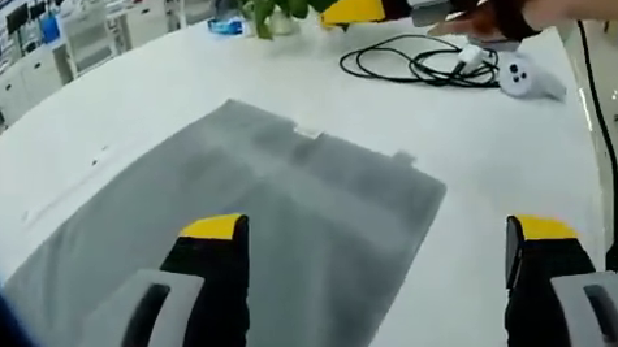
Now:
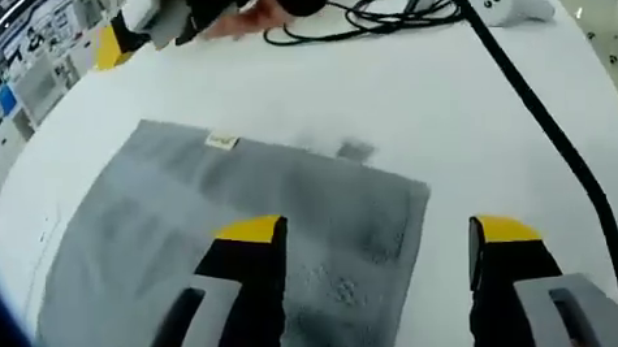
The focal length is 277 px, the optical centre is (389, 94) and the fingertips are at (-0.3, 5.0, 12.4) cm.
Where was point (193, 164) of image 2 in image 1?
[281, 143]
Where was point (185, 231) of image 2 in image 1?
[270, 188]
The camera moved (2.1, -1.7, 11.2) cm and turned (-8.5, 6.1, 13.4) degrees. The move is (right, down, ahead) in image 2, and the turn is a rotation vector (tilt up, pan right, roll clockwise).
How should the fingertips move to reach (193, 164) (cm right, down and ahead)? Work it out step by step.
In image 1: (281, 143)
Lens distortion: too large to triangulate
Estimated depth ≈ 19.2 cm
Right of the camera ≈ -17.2 cm
Down from the camera ≈ 6.2 cm
From the fingertips = (right, down, depth) - fingertips = (-17.2, 6.2, 19.2) - (-0.3, 5.0, 12.4) = (-16.9, 1.2, 6.8) cm
Between the fingers? no
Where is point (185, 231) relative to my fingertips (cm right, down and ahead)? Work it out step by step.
In image 1: (270, 188)
Lens distortion: too large to triangulate
Estimated depth ≈ 14.1 cm
Right of the camera ≈ -14.9 cm
Down from the camera ≈ 10.1 cm
From the fingertips = (right, down, depth) - fingertips = (-14.9, 10.1, 14.1) - (-0.3, 5.0, 12.4) = (-14.6, 5.1, 1.7) cm
Between the fingers? no
